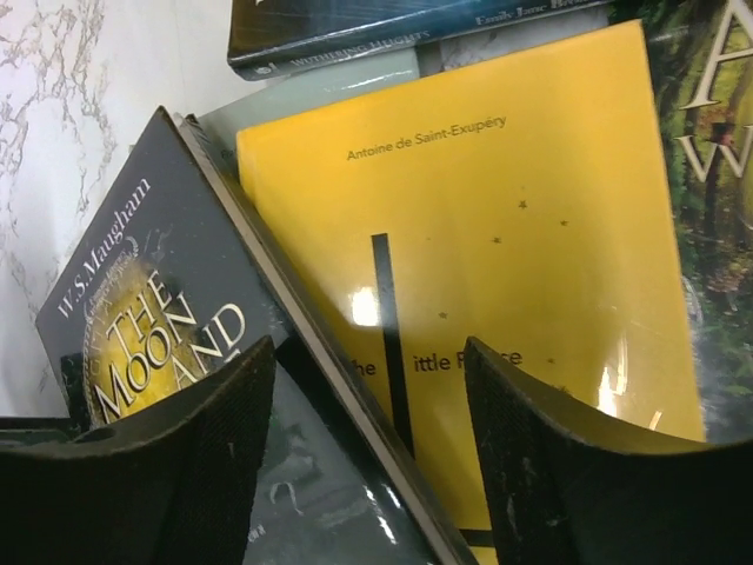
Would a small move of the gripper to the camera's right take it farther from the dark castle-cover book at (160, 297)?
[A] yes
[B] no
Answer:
A
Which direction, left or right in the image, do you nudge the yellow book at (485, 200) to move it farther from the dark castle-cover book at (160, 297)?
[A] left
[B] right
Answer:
B
